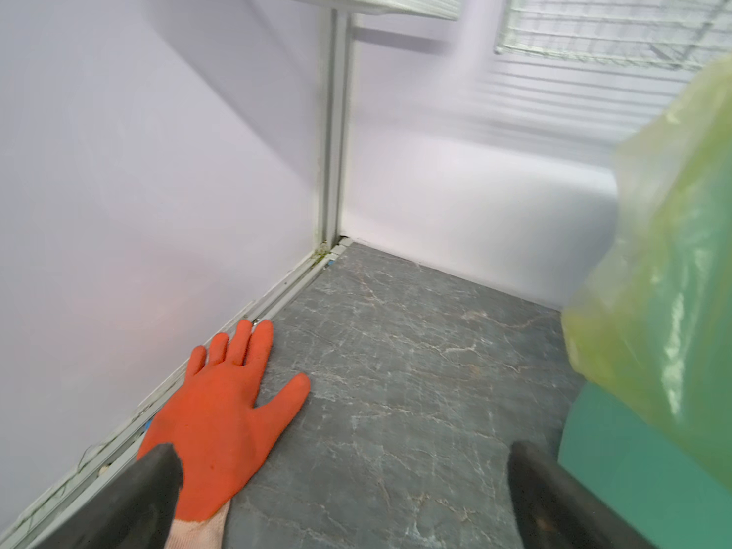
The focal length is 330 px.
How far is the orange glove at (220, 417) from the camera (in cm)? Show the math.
True span ≈ 9.3 cm
Edges: (178, 389), (269, 451)
Span in pixels = √((269 − 178)² + (451 − 389)²) = 110 px
Distance from the camera = focal length × true span / span in pixels = 330 × 9.3 / 110 = 27.9 cm
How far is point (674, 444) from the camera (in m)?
0.139
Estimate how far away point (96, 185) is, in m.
0.250
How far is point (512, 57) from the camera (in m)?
0.376
